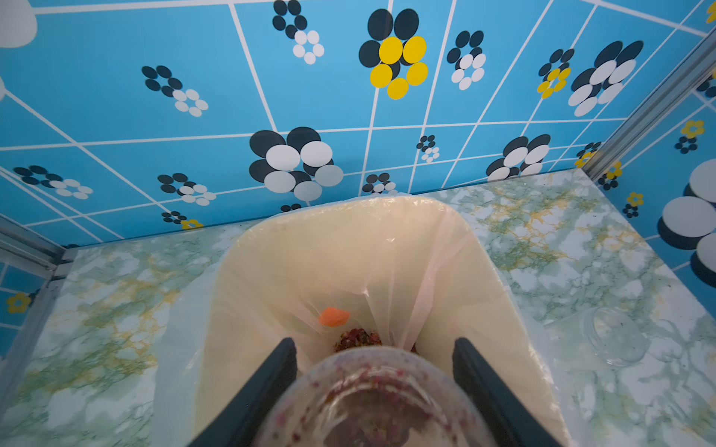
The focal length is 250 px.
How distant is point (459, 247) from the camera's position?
0.716 ft

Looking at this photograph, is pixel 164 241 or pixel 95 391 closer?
pixel 95 391

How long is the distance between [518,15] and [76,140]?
0.622 m

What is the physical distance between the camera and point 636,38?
0.411 m

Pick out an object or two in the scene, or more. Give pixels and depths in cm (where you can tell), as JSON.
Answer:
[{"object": "jar", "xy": [371, 398]}, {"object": "bin", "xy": [425, 232], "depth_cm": 23.8}, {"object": "tea", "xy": [358, 338], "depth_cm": 35.4}]

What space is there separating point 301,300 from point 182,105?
0.971ft

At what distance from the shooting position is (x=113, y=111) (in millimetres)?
324

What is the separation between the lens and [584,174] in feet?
2.090

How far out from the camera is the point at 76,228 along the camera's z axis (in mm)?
450

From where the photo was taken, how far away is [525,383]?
0.534 ft

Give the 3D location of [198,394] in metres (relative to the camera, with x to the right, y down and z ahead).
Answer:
(-0.096, 0.097, 0.140)

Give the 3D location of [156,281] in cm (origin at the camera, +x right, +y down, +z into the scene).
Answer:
(-36.7, 11.5, 42.8)

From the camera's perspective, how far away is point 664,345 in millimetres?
423

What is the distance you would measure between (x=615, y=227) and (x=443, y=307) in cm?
55.4

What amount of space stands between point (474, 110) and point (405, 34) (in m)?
0.195

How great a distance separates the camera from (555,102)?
48.4 centimetres

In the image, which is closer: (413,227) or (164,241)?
(413,227)
